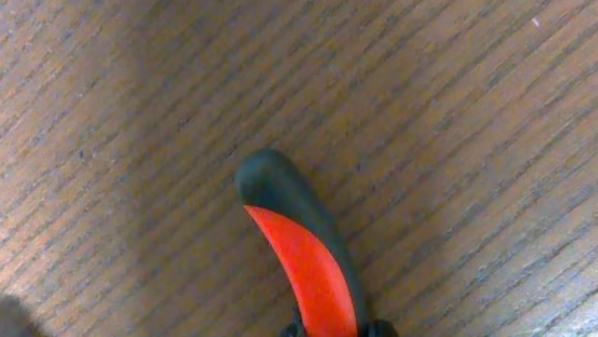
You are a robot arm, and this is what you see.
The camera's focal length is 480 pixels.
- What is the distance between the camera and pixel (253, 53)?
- 0.096m.
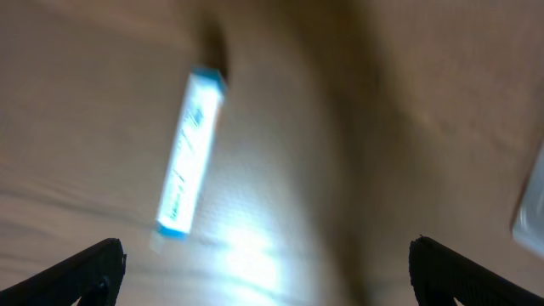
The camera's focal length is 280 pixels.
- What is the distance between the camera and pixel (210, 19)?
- 0.266m.
